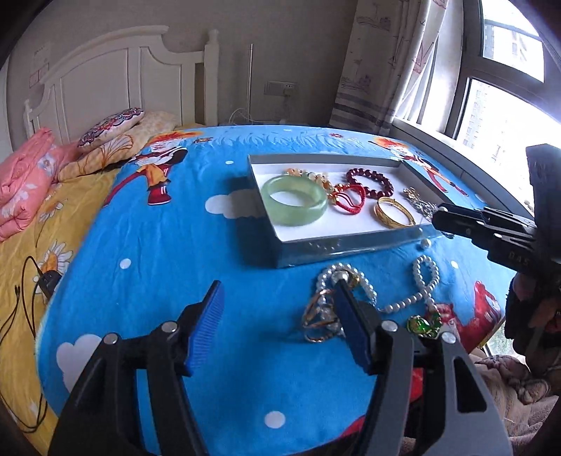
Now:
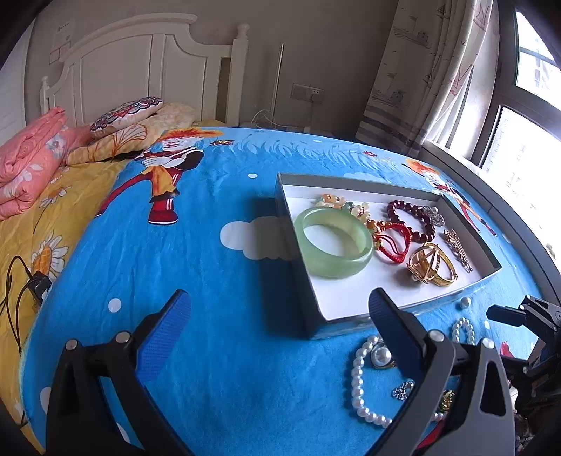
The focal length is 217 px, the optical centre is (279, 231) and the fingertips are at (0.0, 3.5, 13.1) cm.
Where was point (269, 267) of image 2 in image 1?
[243, 222]
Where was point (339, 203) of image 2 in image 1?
[300, 174]
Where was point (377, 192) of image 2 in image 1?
[337, 163]
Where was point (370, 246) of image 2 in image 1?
[324, 198]
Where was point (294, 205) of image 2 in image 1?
[261, 177]
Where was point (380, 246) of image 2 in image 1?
[336, 201]
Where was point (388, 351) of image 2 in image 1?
[344, 275]
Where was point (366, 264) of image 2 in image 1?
[323, 213]
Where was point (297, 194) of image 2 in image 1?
[265, 170]
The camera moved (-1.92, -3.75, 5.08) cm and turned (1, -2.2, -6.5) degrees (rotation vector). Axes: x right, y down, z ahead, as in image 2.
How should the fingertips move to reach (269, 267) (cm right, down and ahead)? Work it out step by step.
In image 1: (243, 222)
Lens distortion: small
With the camera's turn undone = (243, 222) rotated by (-1, 2.2, 6.5) degrees = (253, 222)
Disparity in y = 222 - 267 = -45 px
Pixels from centre = 222 - 231 = -9 px
Depth = (focal length * move down - pixels from centre * move ahead) / disparity = (217 * (-3.75) - (-9) * 5.08) / (-45) = (-813.75 - (-45.72)) / (-45) = -768.03 / (-45) = 17.1 cm
Right of the camera = (x - centre x) * depth / focal length = (269 - 279) * 17.1 / 217 = -0.8 cm
Down from the camera = (y - centre y) * depth / focal length = (267 - 231) * 17.1 / 217 = 2.8 cm
From the fingertips = (right, down, depth) - fingertips = (-0.8, 2.8, 17.1) - (0.0, 3.5, 13.1) = (-0.8, -0.7, 4.0) cm
Between the fingers? no
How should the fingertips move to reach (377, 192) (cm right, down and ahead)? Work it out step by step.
In image 1: (337, 163)
Lens distortion: too large to triangulate
Estimated depth ~ 27.0 cm
Right of the camera ~ 13.3 cm
Down from the camera ~ -5.2 cm
From the fingertips = (right, down, depth) - fingertips = (13.3, -5.2, 27.0) - (0.0, 3.5, 13.1) = (13.3, -8.7, 13.9) cm
Between the fingers? no
